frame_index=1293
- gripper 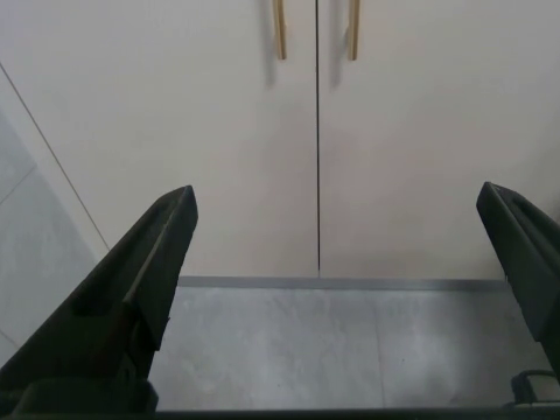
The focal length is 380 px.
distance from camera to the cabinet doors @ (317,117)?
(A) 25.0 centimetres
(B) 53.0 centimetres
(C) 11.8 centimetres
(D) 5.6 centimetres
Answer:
B
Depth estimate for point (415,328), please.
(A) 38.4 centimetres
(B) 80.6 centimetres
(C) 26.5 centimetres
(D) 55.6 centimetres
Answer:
B
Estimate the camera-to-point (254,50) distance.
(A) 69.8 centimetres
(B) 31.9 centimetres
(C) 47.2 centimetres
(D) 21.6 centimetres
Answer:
C
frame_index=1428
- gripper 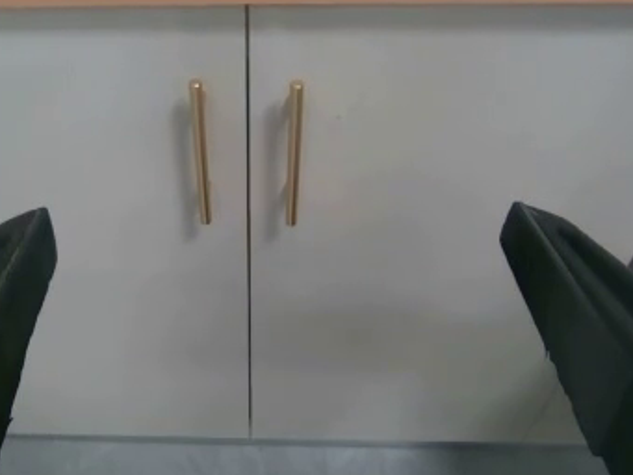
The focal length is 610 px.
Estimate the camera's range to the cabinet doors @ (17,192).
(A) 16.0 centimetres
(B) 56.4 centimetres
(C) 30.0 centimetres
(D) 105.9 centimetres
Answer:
B
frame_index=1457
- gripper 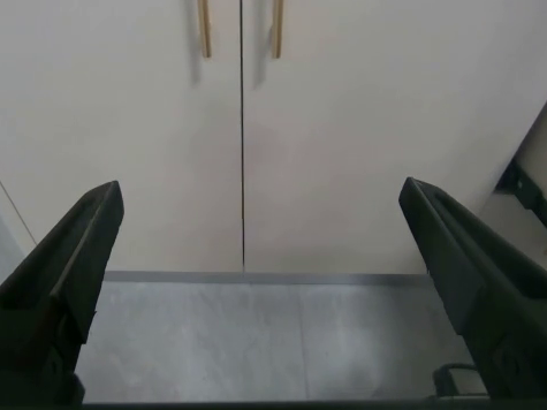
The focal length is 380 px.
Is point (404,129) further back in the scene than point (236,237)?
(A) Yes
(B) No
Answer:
B
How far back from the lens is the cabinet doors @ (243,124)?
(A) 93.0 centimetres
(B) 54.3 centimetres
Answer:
B
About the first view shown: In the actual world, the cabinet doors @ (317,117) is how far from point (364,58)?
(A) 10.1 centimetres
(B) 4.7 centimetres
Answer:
A
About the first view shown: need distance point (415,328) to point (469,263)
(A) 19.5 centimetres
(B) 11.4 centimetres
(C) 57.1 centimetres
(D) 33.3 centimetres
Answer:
A
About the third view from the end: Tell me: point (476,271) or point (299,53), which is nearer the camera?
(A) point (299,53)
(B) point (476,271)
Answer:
A
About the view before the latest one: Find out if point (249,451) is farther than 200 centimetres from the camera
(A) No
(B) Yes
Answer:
A
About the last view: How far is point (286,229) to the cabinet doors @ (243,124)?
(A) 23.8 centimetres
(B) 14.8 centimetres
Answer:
A
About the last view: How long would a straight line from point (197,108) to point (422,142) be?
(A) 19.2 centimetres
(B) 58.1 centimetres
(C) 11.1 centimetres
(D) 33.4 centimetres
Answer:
D
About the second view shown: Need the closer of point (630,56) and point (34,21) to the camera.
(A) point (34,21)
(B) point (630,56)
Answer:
A
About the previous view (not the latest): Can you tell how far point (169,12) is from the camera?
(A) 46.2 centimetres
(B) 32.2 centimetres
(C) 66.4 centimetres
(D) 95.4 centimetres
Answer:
A
